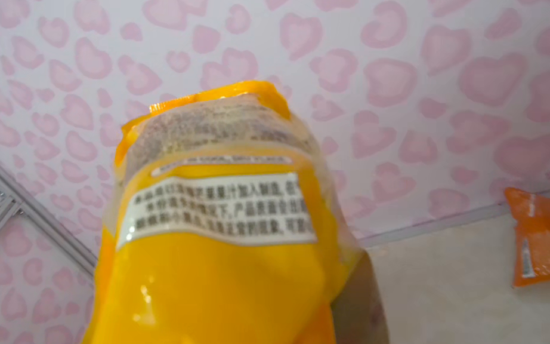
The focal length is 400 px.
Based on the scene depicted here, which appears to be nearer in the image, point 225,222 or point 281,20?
point 225,222

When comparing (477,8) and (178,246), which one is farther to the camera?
(477,8)

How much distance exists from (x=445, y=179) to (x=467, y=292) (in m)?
0.159

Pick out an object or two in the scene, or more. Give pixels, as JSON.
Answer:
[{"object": "big yellow-orange packet", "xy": [214, 315]}]

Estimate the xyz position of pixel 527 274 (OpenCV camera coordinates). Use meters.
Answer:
(0.294, 0.113, 0.564)

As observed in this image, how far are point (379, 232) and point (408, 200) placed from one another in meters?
0.082

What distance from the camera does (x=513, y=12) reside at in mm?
530

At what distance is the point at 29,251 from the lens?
852 millimetres

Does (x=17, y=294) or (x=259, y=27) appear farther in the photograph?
(x=17, y=294)

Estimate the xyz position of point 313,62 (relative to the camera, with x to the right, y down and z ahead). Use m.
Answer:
(0.050, -0.148, 0.594)

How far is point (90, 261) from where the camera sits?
960 millimetres

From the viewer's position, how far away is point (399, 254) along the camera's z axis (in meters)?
0.706

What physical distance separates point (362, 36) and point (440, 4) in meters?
0.092

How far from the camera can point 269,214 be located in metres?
0.071

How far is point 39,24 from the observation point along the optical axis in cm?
60.0

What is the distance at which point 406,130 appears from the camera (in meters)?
0.644

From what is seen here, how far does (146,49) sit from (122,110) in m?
0.132

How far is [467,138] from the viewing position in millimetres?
640
